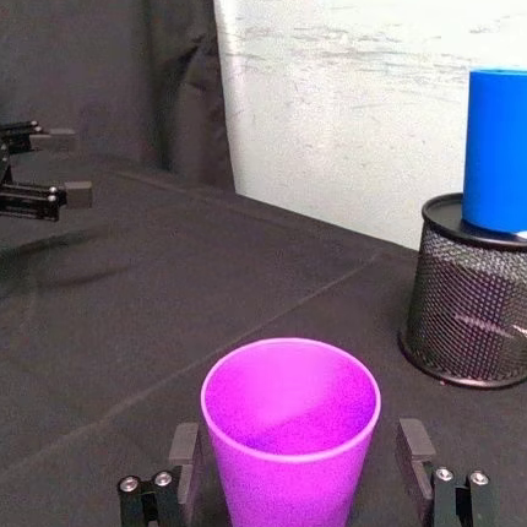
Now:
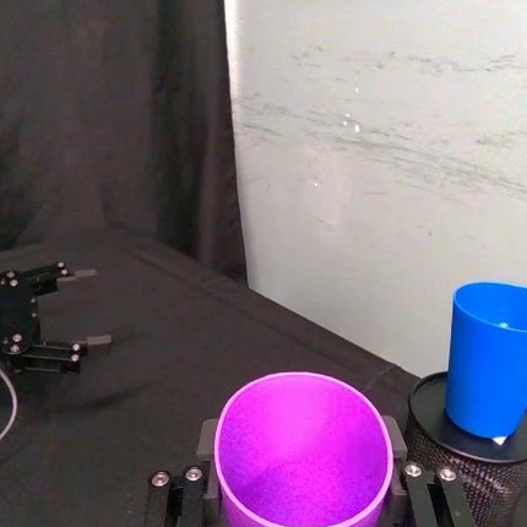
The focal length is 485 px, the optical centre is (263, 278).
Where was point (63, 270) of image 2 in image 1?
[36, 127]
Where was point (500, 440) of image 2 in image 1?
[525, 234]
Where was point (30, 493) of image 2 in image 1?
[5, 349]
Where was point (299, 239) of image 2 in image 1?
[287, 169]
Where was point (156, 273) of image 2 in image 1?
[139, 186]
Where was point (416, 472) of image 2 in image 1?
on the gripper
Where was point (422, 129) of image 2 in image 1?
[413, 28]
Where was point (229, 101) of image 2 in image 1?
[212, 27]
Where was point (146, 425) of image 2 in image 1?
[133, 295]
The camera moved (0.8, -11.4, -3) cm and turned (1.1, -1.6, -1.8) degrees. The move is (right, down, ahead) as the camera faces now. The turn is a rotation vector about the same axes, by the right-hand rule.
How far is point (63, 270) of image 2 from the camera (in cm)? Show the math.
Same point in image 1: (36, 127)
Lens distortion: small
With the camera's turn undone = (36, 127) rotated by (-1.1, 1.6, 1.8) degrees = (58, 132)
Parallax in y = 132 - 270 = -138 px
Pixels from centre = 132 - 278 = -146 px
Depth = (focal length × move down - pixels from centre × move ahead) / parallax = (485 × (-11.4) - (-146) × (-3)) / (-138) = (-5529 - 438) / (-138) = -5967 / (-138) = 43.2 cm
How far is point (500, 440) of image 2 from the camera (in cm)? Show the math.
Same point in image 1: (525, 234)
Lens distortion: small
With the camera's turn undone = (525, 234) rotated by (-1.1, 1.6, 1.8) degrees = (544, 251)
Parallax in y = 251 - 440 = -189 px
Pixels from centre = 251 - 278 = -27 px
Depth = (focal length × move down - pixels from centre × move ahead) / parallax = (485 × (-11.4) - (-27) × (-3)) / (-189) = (-5529 - 81) / (-189) = -5610 / (-189) = 29.7 cm
